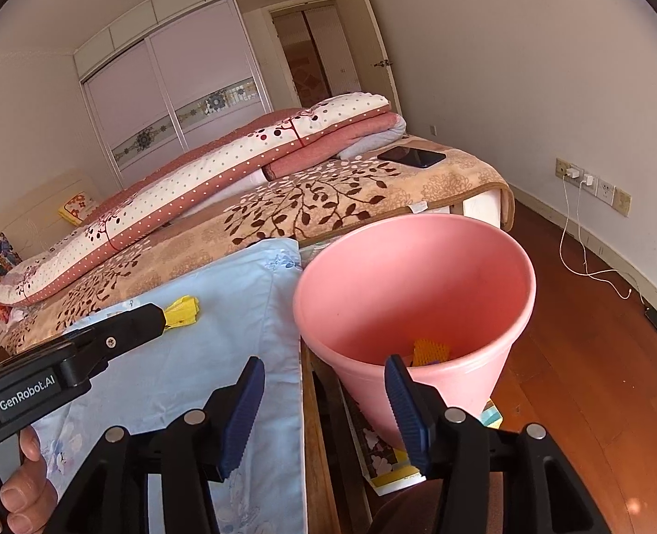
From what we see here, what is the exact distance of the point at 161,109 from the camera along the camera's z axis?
207.1 centimetres

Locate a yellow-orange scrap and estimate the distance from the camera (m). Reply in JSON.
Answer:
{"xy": [431, 350], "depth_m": 0.381}

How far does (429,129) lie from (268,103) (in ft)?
4.63

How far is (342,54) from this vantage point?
2.80 m

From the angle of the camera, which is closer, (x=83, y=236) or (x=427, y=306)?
(x=427, y=306)

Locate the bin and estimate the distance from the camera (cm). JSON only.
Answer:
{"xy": [417, 291], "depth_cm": 36.5}

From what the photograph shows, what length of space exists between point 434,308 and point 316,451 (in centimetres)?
25.8

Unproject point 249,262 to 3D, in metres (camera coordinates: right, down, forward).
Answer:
(-0.111, -0.007, 0.389)

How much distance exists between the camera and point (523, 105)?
0.97 metres

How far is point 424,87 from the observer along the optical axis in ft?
5.92

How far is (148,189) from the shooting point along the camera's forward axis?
677mm

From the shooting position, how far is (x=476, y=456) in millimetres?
54

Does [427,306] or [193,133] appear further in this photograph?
[193,133]

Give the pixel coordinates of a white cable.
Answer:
(579, 235)

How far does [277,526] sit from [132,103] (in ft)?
10.44

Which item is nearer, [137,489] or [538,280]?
[137,489]

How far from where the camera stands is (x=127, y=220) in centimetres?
65.1

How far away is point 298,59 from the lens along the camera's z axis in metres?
2.79

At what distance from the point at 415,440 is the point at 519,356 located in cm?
76.1

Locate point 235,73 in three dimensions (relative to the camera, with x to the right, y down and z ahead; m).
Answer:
(-0.823, -1.759, 2.048)
